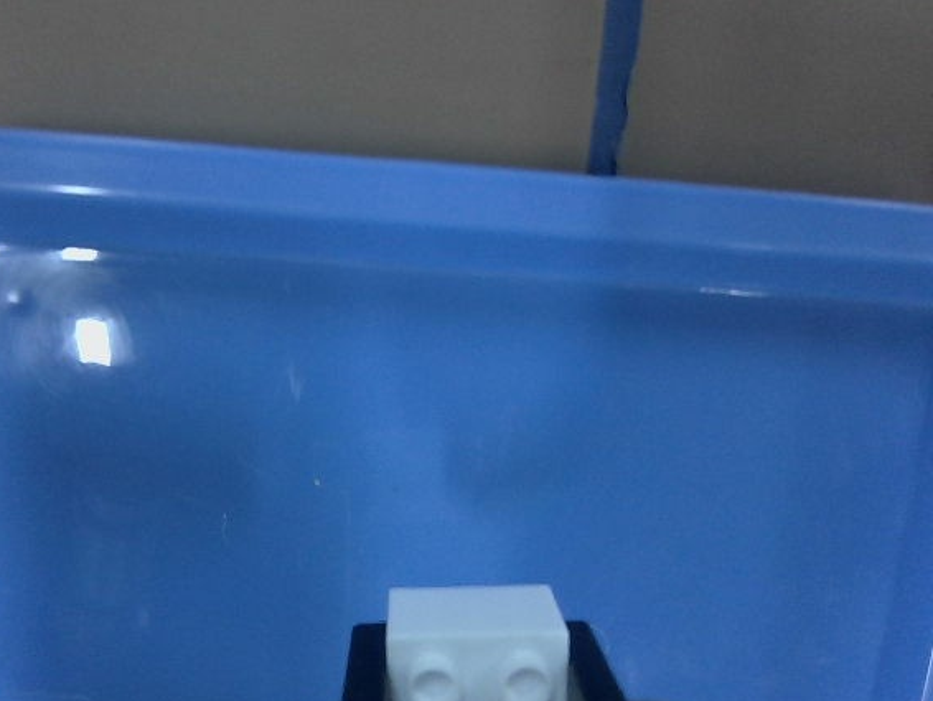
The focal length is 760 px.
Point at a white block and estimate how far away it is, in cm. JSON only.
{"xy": [477, 655], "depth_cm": 13.8}
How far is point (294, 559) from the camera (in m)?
0.21
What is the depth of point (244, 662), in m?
0.22
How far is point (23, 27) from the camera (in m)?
0.19
